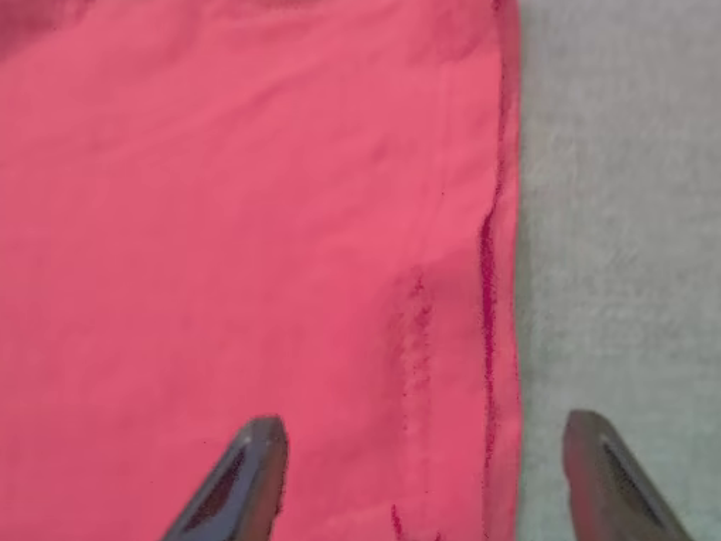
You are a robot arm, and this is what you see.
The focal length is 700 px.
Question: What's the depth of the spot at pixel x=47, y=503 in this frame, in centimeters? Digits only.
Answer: 14.8

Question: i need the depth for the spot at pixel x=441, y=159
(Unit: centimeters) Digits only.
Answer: 18.6

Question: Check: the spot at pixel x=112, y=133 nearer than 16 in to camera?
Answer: yes

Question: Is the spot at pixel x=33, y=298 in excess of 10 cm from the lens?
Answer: yes

